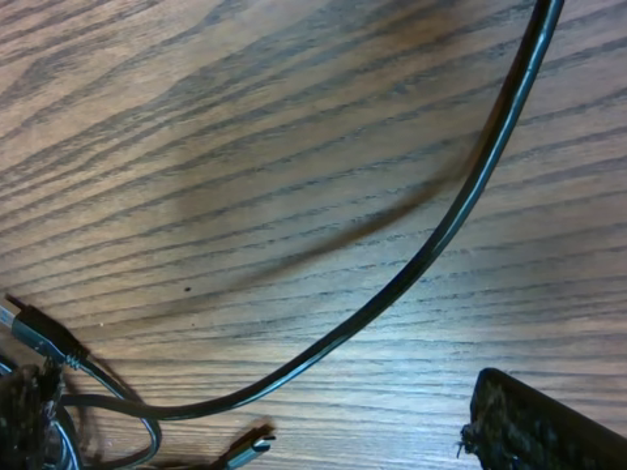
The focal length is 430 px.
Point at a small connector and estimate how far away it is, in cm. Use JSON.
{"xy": [41, 333], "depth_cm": 18.9}
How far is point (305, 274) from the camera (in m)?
0.151
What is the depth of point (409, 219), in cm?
13.2
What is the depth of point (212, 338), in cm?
17.6
